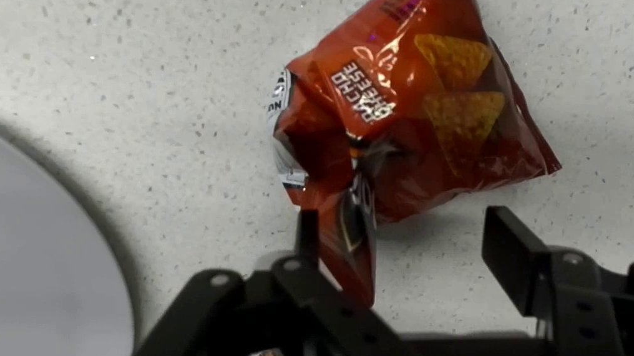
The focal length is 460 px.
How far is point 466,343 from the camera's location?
0.300ft

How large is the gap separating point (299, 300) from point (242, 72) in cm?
14.7

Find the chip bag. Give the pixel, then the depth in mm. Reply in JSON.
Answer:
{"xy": [415, 108], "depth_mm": 176}

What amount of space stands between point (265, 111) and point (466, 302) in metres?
0.182

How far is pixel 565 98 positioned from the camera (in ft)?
0.809

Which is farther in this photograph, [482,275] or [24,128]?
[482,275]

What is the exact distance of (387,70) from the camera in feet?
0.573

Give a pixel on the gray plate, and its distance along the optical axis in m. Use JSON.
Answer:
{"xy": [10, 264], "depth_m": 0.243}

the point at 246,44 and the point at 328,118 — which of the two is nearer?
the point at 328,118

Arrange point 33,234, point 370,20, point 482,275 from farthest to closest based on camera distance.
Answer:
point 482,275, point 33,234, point 370,20

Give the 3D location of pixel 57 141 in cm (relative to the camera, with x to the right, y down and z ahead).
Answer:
(-12.6, -1.8, 22.3)

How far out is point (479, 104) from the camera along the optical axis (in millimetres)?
192

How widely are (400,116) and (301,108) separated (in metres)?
0.040

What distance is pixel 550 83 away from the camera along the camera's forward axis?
242mm

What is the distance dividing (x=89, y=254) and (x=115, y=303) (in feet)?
0.108

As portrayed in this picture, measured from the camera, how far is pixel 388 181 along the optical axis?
8.15 inches

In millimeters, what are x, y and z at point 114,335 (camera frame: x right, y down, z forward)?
(-117, 91, 264)

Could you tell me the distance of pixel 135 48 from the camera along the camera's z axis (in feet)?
0.690

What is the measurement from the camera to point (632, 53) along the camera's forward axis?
0.240 m
